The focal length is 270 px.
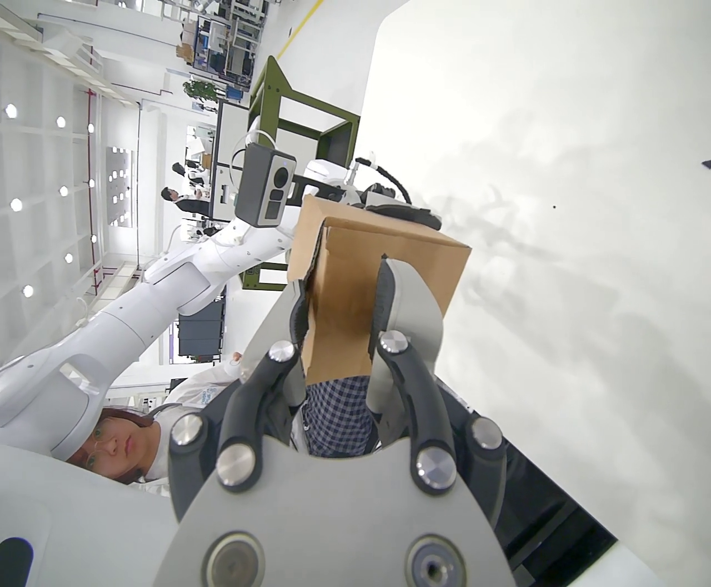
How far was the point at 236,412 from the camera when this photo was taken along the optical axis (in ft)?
0.23

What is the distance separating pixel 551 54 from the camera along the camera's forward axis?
25.9 cm

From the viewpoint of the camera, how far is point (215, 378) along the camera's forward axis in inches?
31.26

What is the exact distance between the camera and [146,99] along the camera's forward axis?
532.1cm

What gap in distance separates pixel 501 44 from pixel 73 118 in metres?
7.67

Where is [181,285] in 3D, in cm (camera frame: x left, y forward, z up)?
(28.7, 44.8, -0.9)

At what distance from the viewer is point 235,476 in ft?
0.17

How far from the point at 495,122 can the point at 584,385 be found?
318mm

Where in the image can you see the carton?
(348, 278)

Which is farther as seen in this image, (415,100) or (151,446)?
(151,446)

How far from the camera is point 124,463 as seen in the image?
478 millimetres

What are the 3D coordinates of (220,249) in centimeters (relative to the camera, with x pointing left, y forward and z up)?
(20.6, 42.3, 5.0)

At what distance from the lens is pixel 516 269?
0.987 ft

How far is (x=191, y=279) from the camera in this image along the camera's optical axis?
0.45 meters

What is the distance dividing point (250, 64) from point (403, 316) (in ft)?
20.72

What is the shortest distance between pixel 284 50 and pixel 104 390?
447.3 cm

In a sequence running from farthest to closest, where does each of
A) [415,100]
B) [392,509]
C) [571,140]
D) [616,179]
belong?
[415,100] → [571,140] → [616,179] → [392,509]

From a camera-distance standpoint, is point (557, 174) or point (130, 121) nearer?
point (557, 174)
